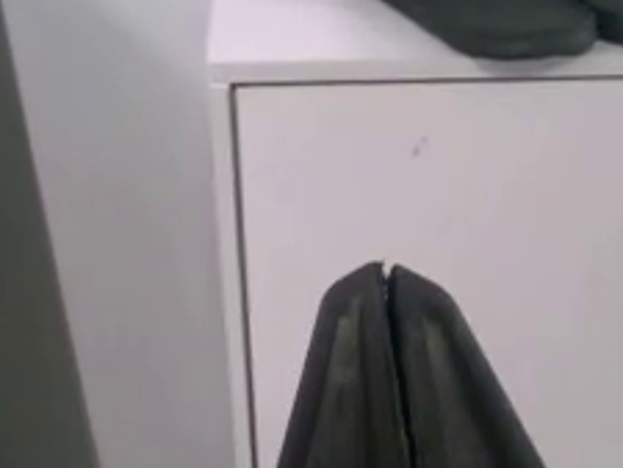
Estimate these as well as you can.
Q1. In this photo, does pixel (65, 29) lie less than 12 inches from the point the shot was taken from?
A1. No

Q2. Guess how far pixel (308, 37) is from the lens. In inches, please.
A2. 12.4

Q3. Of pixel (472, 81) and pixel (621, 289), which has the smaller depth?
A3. pixel (472, 81)

